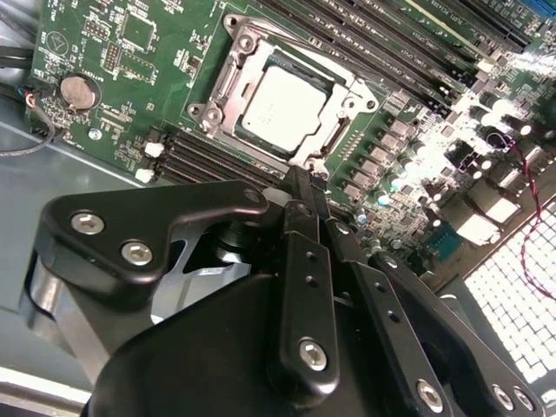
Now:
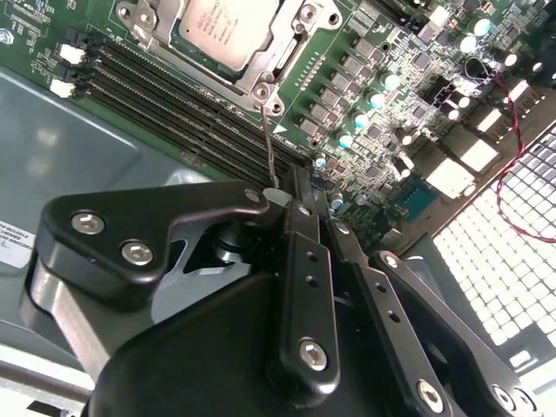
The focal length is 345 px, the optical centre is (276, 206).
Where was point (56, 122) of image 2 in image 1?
hidden
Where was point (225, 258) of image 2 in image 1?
moved
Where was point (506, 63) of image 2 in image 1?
[521, 133]
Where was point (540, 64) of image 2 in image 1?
[551, 132]
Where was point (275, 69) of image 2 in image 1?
[323, 147]
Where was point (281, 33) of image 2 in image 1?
[328, 120]
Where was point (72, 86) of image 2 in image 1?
[152, 172]
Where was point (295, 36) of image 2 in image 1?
[339, 121]
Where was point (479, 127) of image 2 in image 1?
[500, 184]
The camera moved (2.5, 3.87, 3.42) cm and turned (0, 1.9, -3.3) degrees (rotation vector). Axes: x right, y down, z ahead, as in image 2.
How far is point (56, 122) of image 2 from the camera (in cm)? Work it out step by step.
Same point in image 1: hidden, so can't triangulate
Depth by eye ≈ 20.3 cm
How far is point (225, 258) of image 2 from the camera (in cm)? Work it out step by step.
Same point in image 1: it moved, so can't triangulate
Depth by eye ≈ 10.8 cm
